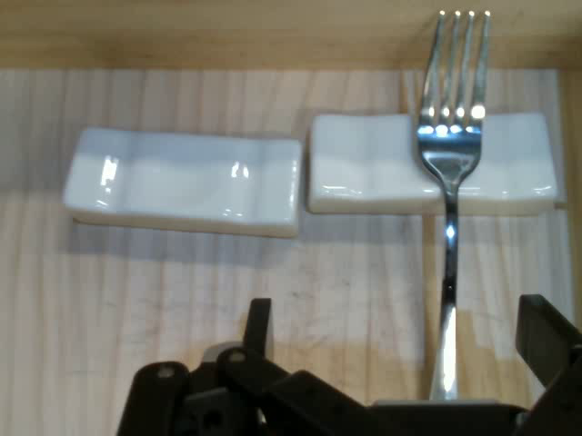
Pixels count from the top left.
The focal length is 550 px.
Q1. Compute the depth of the silver fork in camera coordinates. If something is missing from the image, reply "n/a".
A1. Looks like 0.233 m.

Q2. I'd like the distance from the camera to the point at (493,393).
A2. Approximately 0.235 m.

Q3. please estimate depth for the point at (283,203)
A3. Its depth is about 0.240 m.

